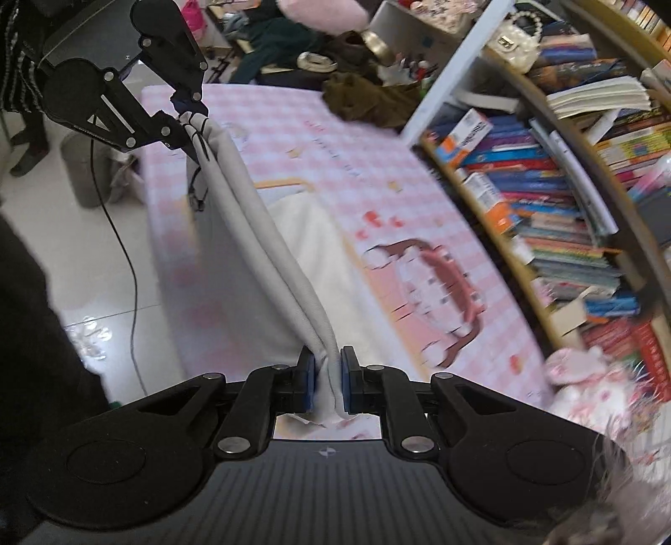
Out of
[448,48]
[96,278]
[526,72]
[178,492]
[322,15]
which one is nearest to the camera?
[178,492]

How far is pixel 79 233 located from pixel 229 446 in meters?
1.403

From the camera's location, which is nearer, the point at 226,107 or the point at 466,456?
the point at 466,456

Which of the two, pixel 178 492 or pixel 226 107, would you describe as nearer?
pixel 178 492

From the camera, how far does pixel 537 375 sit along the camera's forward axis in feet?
1.575

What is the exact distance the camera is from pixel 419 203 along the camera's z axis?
1.936 feet

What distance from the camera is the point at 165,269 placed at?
323mm

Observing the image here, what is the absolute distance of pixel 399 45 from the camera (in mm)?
833

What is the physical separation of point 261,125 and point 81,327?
942 millimetres

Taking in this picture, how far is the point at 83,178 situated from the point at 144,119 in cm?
118.7

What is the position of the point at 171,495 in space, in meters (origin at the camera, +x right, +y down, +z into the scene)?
(-0.026, 0.036, 0.039)

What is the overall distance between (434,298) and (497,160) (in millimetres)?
407

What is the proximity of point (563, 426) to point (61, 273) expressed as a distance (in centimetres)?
138.1

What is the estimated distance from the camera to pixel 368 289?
42.1 centimetres

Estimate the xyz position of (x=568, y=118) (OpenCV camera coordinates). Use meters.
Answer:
(0.453, -0.297, 0.389)

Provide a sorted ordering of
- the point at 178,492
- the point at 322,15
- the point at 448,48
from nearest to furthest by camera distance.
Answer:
the point at 178,492 < the point at 322,15 < the point at 448,48

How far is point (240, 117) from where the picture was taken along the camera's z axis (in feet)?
1.711

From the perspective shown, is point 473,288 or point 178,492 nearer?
point 178,492

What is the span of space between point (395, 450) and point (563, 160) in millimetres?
654

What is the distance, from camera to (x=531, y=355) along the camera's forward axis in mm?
502

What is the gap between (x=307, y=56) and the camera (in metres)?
0.675

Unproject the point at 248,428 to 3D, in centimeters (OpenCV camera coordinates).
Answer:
(-1.7, 3.3, 6.2)

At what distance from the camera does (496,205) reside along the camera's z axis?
0.595 meters
